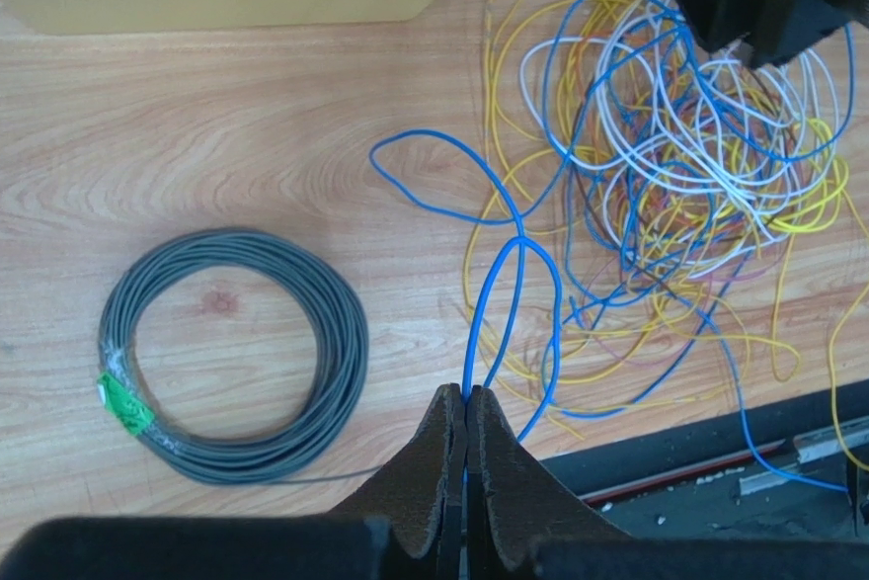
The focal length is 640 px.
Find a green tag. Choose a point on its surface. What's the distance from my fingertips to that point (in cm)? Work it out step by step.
Where the fingertips would meet: pixel (466, 407), depth ≈ 14.9 cm
Green tag: pixel (128, 405), depth ≈ 28.5 cm
Forward = object depth - fingertip depth = 28.5 - 14.9 = 13.6 cm
Right of the fingertips ≈ -15.2 cm
Down from the fingertips ≈ 1.7 cm
Distance = sqrt(forward^2 + right^2 + down^2) = sqrt(13.6^2 + (-15.2)^2 + 1.7^2) = 20.5 cm
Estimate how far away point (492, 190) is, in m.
0.35
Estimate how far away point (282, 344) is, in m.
0.32
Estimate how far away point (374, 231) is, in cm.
32.7
